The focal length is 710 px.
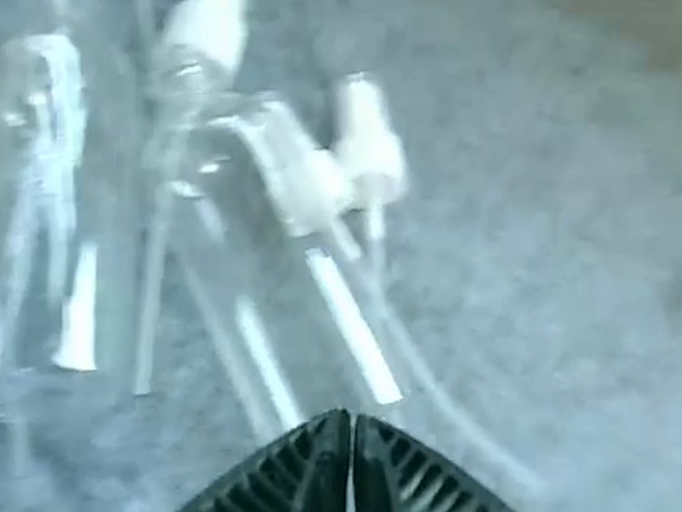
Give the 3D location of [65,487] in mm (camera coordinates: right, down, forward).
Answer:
(-65, 55, 173)

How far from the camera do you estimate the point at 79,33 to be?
8.68 inches

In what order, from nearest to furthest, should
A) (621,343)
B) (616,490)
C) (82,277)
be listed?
(82,277) < (616,490) < (621,343)

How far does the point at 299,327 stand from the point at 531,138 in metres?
0.141

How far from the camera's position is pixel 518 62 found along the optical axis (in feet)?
1.011

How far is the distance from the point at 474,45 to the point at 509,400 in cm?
15.0

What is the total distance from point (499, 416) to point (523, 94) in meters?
0.142

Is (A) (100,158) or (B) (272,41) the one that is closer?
(A) (100,158)

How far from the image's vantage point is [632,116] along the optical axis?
33.3 centimetres

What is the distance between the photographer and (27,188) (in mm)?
197

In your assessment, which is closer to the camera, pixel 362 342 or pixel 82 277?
pixel 82 277

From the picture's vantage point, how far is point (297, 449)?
0.115m

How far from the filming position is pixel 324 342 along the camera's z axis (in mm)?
217

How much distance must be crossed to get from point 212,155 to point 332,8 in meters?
0.084

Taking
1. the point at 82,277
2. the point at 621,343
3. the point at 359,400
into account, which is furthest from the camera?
the point at 621,343

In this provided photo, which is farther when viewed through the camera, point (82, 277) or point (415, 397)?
point (415, 397)

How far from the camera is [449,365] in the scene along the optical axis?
0.234 meters

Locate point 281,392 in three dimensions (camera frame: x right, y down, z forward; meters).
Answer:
(-0.017, 0.039, 0.205)

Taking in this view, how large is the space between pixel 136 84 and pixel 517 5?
0.182 m

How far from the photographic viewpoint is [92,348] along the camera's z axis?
0.188 meters

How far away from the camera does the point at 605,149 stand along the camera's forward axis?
0.315 meters

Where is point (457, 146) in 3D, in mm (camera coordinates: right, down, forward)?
(45, -42, 273)
